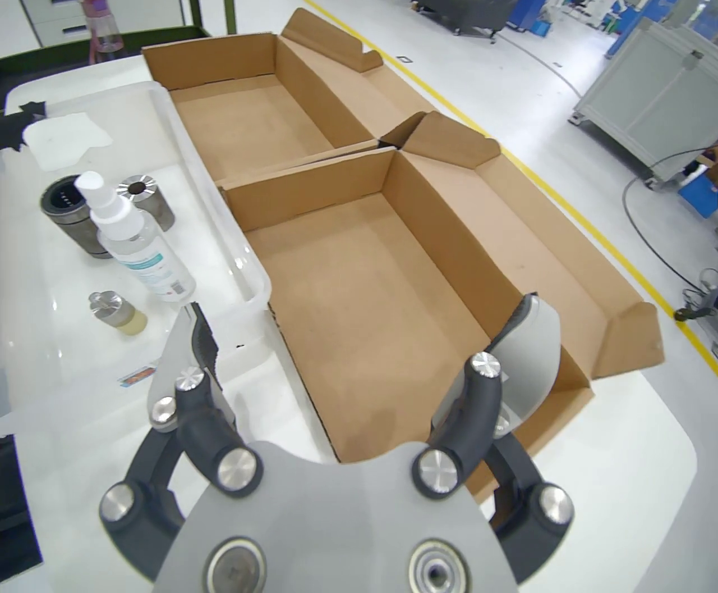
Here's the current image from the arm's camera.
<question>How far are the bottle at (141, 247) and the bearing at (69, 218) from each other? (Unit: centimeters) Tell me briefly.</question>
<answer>Approximately 10 cm.</answer>
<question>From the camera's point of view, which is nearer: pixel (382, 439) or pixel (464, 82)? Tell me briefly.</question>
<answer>Looks like pixel (382, 439).</answer>
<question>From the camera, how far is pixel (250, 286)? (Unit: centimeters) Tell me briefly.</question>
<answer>I'd estimate 19 cm.</answer>
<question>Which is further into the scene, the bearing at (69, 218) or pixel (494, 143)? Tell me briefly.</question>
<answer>Pixel (494, 143) is farther.</answer>
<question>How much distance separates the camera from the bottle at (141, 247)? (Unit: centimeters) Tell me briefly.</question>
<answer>Roughly 19 cm.</answer>
